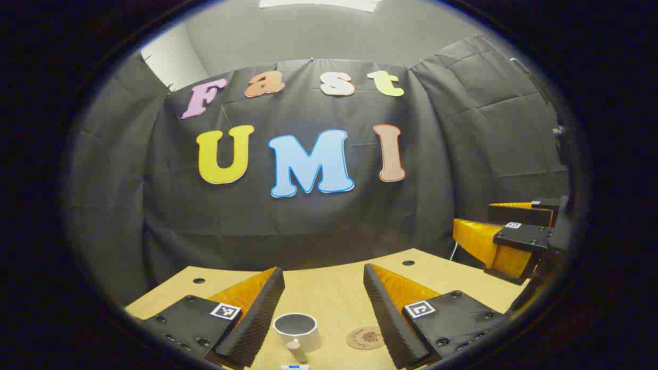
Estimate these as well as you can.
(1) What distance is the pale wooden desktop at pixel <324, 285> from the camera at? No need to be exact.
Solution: The pale wooden desktop at pixel <324, 285> sits about 0.51 m away.
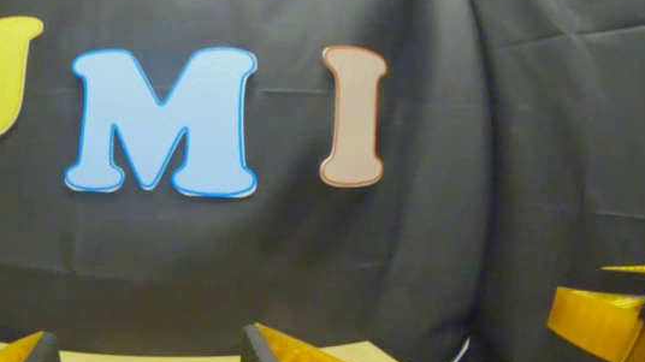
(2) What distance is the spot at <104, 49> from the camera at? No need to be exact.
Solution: The spot at <104, 49> sits about 0.63 m away.
